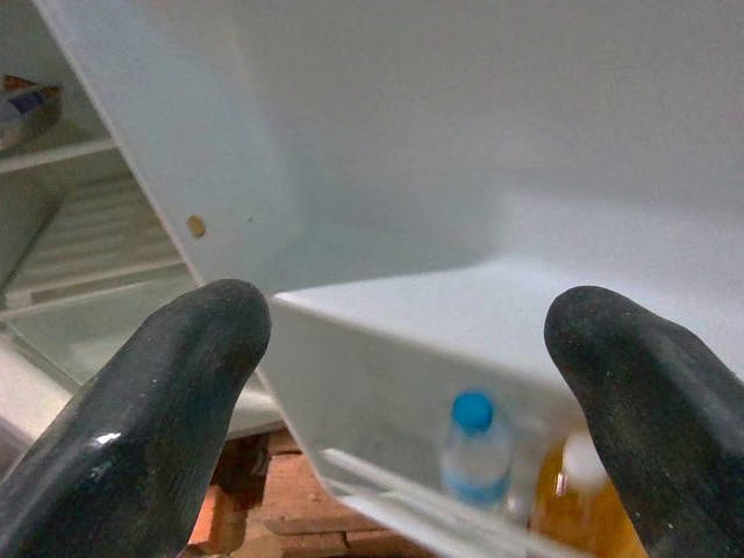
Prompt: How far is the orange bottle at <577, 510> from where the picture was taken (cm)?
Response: I'd estimate 37.2cm.

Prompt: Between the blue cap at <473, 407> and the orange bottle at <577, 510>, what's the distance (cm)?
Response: Approximately 12.0cm.

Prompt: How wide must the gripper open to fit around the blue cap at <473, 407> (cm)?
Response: 3.3cm or so.

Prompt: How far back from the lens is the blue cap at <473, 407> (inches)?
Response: I'd say 14.4in.

